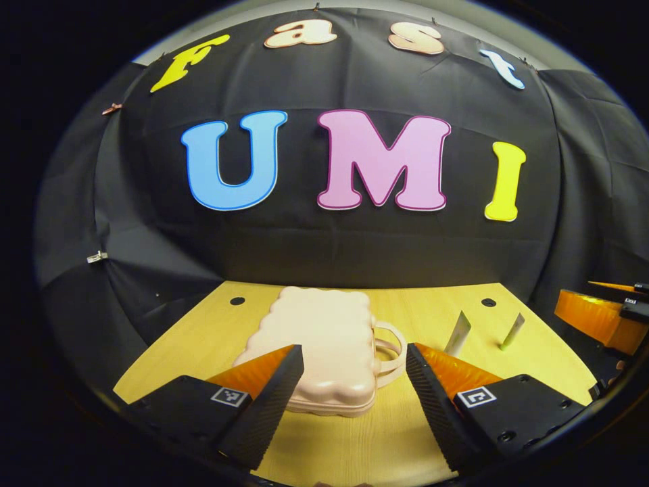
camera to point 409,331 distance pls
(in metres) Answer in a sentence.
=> I'd say 0.504 meters.
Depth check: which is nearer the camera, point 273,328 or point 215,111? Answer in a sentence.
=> I'd say point 273,328.
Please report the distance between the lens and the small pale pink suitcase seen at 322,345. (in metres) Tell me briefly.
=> Roughly 0.317 meters.
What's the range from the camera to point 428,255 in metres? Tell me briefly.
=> Somewhere near 0.620 meters.
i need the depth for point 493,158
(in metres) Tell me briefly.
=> 0.451 meters.
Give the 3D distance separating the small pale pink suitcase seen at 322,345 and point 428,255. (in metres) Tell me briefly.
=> approx 0.472 meters
